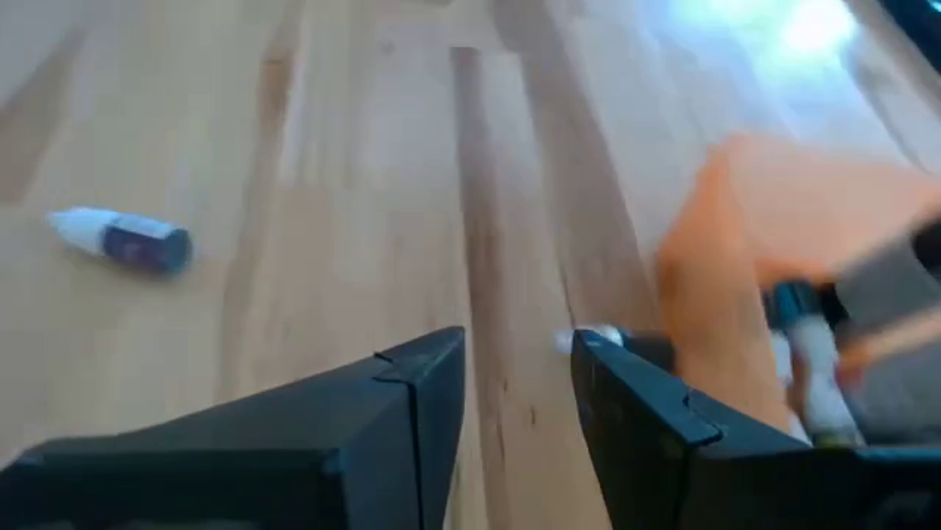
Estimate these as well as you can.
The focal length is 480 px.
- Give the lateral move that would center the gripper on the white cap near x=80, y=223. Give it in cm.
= left by 15.8
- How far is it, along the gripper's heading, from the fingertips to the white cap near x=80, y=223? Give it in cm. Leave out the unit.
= 7.3
